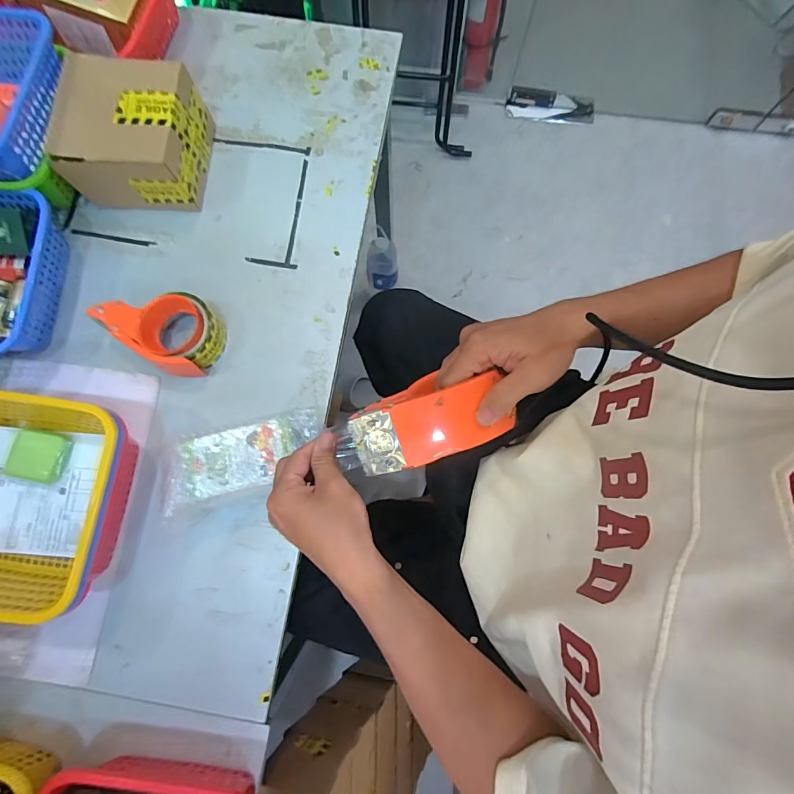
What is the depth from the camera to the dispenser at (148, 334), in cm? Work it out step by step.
Edges: (97, 304), (205, 376)
Physical size across the line of sight ≈ 16.8 cm
Apparent size = √((205 - 97)² + (376 - 304)²) = 130 px
Focal length ≈ 420 px
Depth = focal length × physical size / apparent size = 420 × 16.8 / 130 = 54.3 cm
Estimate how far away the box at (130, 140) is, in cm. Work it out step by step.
Edges: (47, 130), (214, 130)
Physical size across the line of sight ≈ 22.7 cm
Apparent size = 214 - 47 = 167 px
Depth = focal length × physical size / apparent size = 420 × 22.7 / 167 = 57.1 cm
